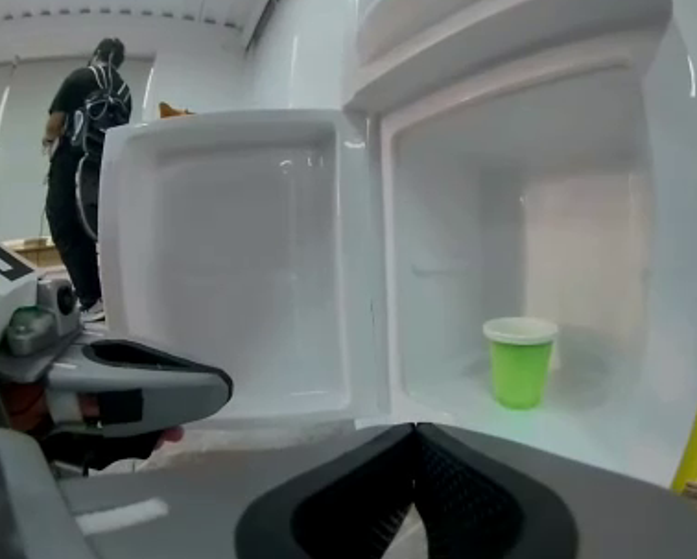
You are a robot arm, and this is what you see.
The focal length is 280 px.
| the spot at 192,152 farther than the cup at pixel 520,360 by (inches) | 3.7 |
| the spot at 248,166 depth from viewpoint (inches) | 12.2 |
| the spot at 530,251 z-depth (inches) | 11.9 |
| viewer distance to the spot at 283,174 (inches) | 12.3 |
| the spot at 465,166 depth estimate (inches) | 12.9 |
